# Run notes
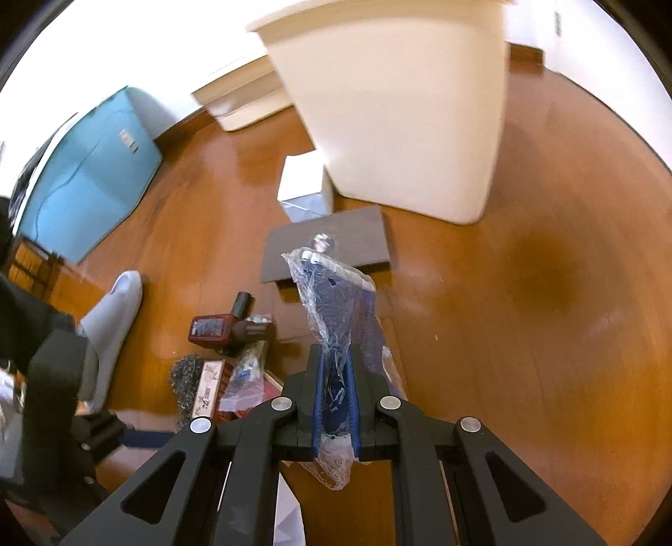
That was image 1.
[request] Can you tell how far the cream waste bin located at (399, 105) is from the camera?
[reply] around 16.5 cm
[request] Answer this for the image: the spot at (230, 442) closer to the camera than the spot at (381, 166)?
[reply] yes
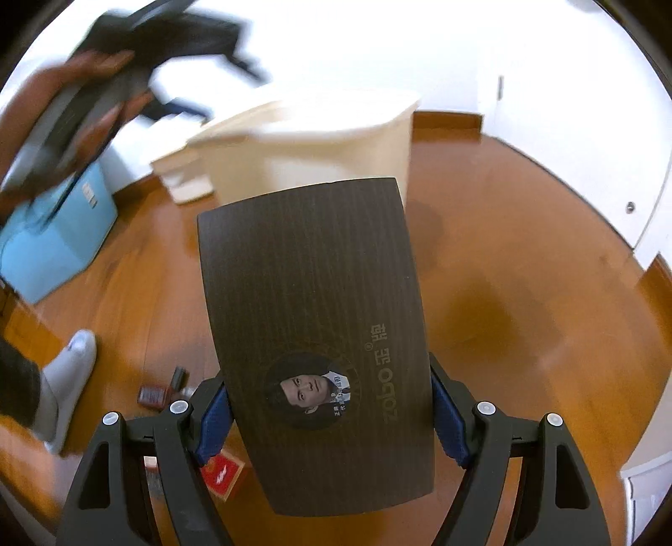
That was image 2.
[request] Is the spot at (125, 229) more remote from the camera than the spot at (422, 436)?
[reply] yes
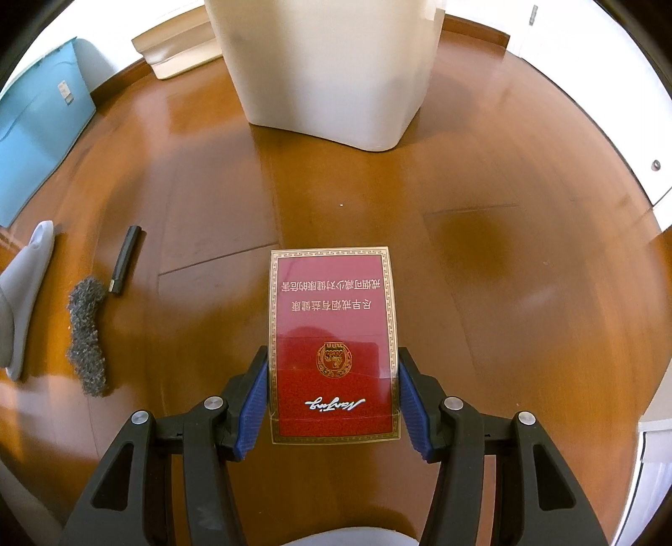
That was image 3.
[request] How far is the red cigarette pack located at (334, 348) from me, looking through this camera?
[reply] around 10.4 cm
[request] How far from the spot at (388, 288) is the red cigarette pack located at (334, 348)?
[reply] around 3.5 cm
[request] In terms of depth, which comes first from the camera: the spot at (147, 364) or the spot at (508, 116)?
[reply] the spot at (147, 364)
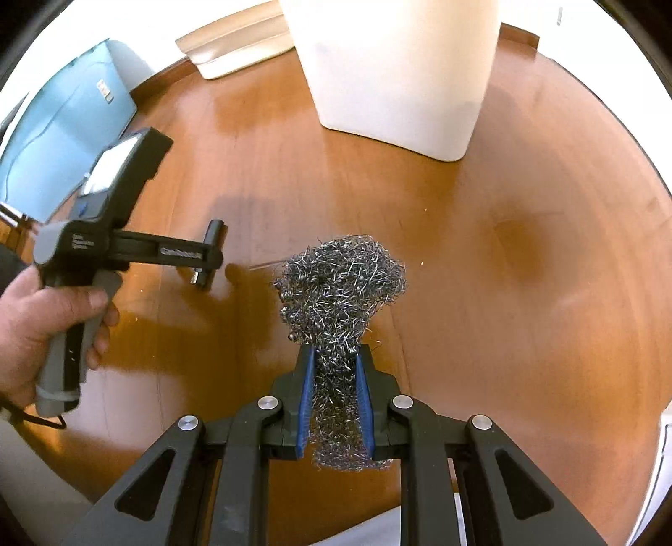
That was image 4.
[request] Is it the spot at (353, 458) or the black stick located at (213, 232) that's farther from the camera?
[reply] the black stick located at (213, 232)
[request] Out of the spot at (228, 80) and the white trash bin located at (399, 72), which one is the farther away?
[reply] the spot at (228, 80)
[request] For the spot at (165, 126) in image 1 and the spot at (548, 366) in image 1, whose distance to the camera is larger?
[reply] the spot at (165, 126) in image 1
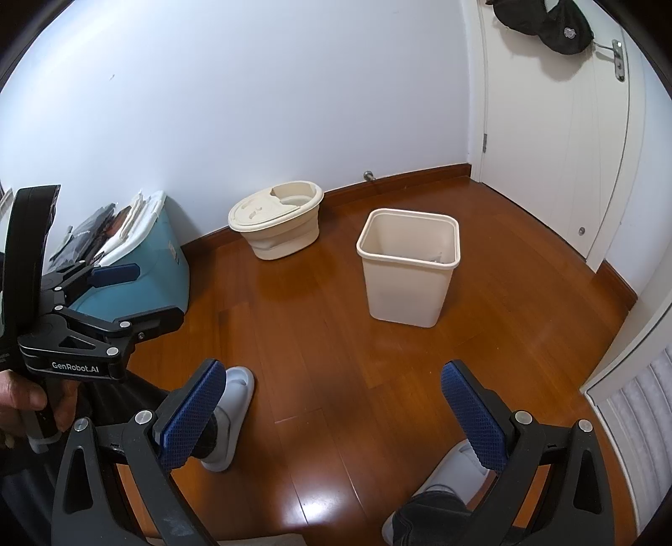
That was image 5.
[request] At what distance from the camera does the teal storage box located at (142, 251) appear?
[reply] around 61.9 cm
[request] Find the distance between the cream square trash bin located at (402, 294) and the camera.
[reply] around 62.2 cm
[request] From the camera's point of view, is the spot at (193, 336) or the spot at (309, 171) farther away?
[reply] the spot at (309, 171)
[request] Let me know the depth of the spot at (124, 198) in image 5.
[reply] around 79.6 cm
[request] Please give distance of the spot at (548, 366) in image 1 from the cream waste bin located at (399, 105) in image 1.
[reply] around 28.0 cm
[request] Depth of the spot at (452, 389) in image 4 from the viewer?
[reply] around 18.4 cm
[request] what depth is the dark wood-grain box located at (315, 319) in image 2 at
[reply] around 8.9 cm
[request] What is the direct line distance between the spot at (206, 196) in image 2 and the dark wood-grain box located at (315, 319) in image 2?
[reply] around 70.6 cm
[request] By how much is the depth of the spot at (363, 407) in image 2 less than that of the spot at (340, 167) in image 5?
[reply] 102.9 cm
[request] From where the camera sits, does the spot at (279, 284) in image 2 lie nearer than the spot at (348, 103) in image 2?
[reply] yes
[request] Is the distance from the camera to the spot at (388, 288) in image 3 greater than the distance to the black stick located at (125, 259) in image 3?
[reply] no
